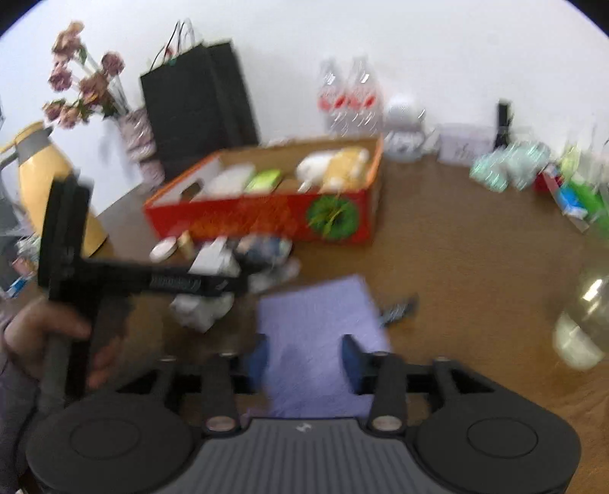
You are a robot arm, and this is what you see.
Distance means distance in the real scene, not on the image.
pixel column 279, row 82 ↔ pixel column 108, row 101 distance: 0.440m
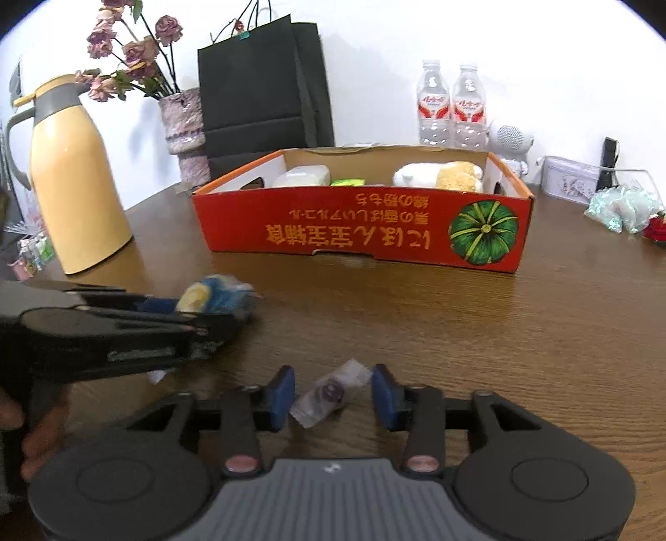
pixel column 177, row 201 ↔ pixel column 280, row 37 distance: 0.375m
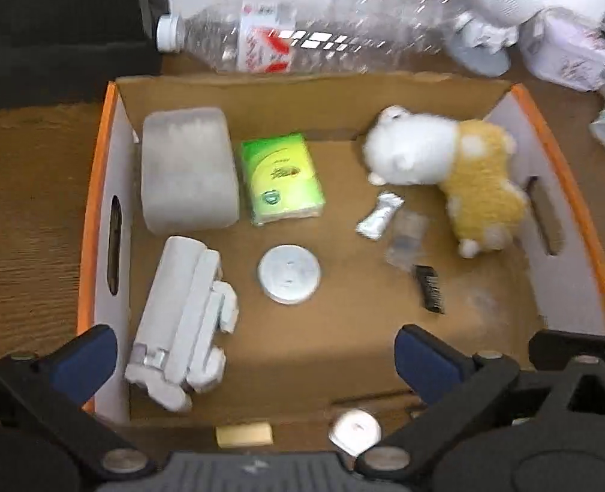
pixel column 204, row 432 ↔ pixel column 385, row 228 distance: 0.188m
